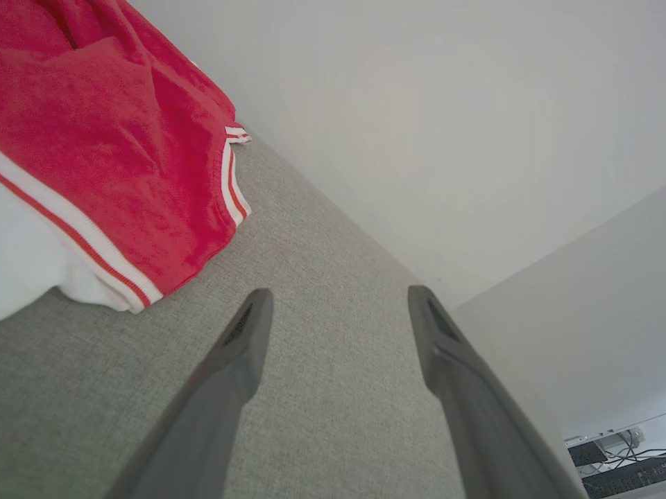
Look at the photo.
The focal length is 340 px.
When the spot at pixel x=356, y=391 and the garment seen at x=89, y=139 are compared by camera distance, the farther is the spot at pixel x=356, y=391.
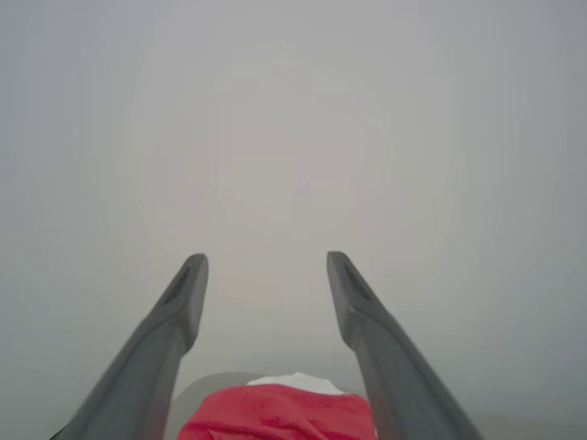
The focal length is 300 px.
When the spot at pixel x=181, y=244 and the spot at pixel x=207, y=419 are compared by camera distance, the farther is the spot at pixel x=181, y=244.
